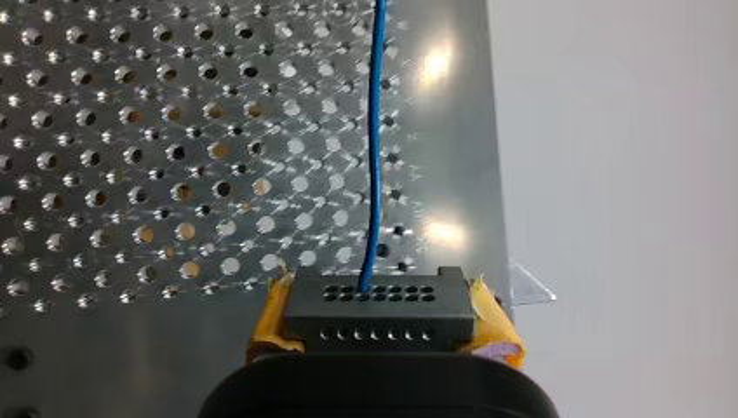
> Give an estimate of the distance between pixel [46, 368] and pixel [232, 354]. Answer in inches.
approx. 3.5 in
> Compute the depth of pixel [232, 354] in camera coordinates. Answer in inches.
approx. 10.7 in
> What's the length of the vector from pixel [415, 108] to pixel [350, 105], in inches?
approx. 1.4 in
